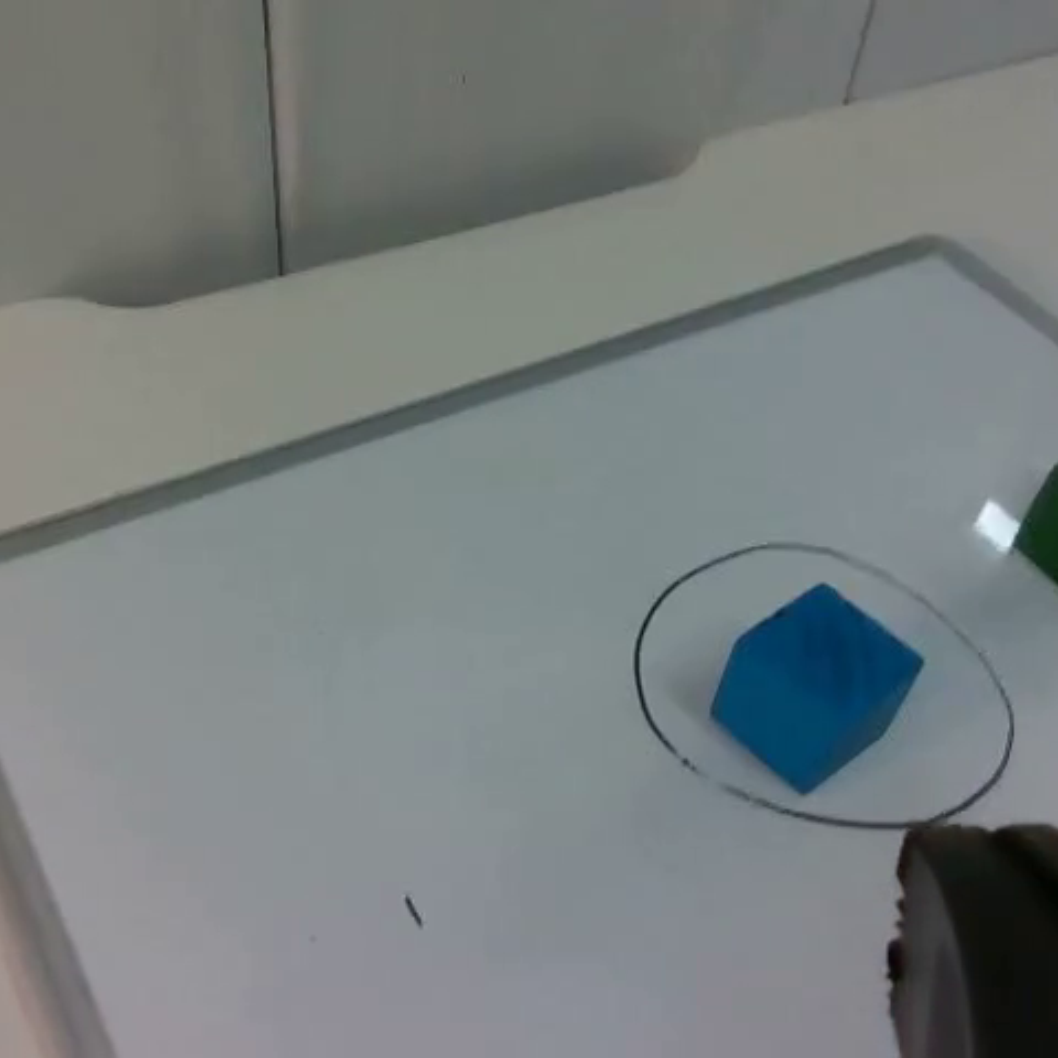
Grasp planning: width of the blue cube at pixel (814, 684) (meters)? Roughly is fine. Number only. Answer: 0.06
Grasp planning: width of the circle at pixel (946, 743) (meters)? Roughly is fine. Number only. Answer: 0.15
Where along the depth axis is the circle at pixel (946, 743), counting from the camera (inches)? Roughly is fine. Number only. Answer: 21
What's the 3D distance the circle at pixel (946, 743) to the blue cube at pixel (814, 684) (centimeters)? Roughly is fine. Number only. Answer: 8
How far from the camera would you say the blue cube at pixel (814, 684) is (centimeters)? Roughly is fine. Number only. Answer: 48
